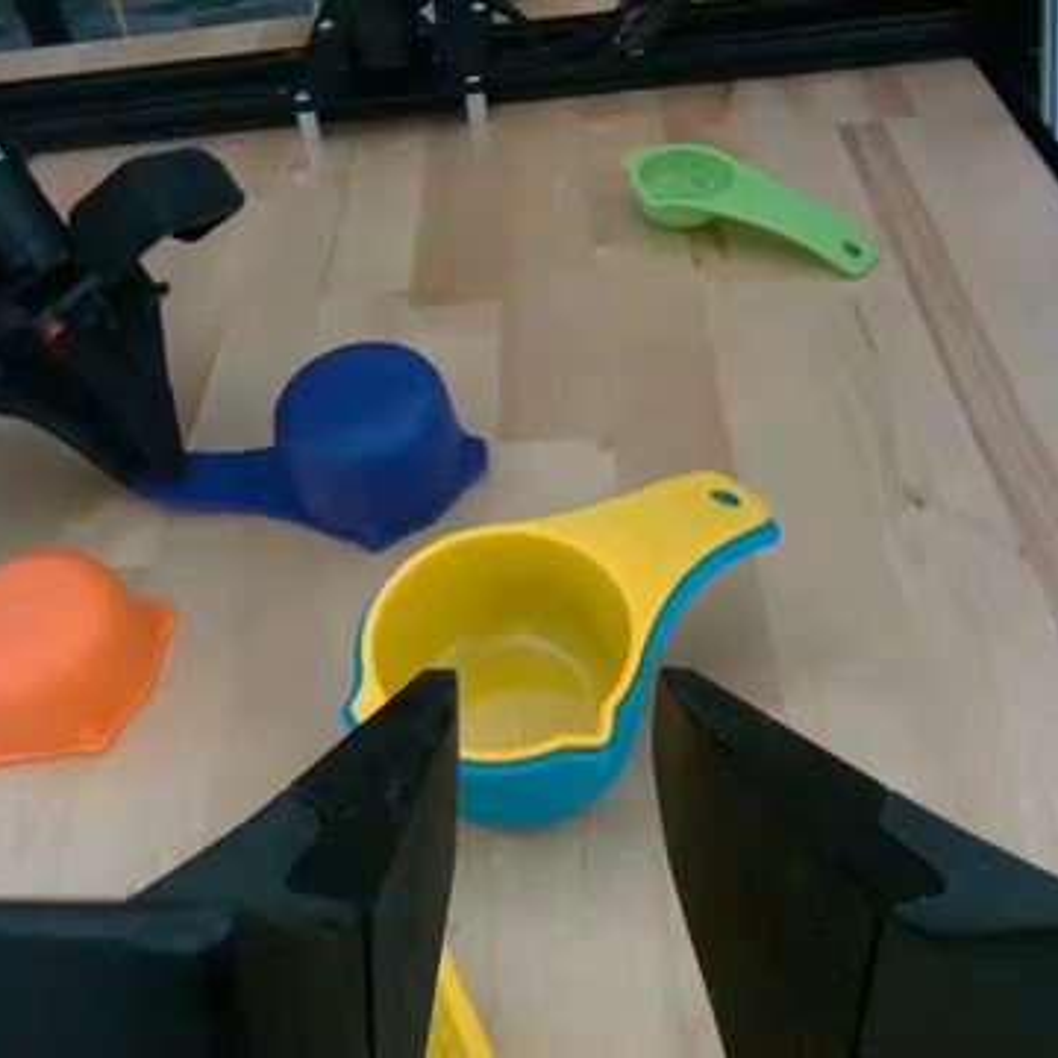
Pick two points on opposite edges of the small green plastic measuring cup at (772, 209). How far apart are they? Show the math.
Actual span ≈ 12.5 cm
Opposite edges: (627, 171), (871, 235)
Apparent span = √((871 − 627)² + (235 − 171)²) = 252 px
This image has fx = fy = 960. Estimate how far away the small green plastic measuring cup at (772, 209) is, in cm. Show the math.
Distance = focal length × actual span ÷ apparent span = 960 × 12.5 ÷ 252 = 47.6 cm
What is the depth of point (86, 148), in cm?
63.1
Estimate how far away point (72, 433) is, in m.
0.376
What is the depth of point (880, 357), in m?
0.410
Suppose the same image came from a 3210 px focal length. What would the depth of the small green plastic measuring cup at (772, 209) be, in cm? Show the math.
Distance = focal length × actual span ÷ apparent span = 3210 × 12.5 ÷ 252 = 159.2 cm
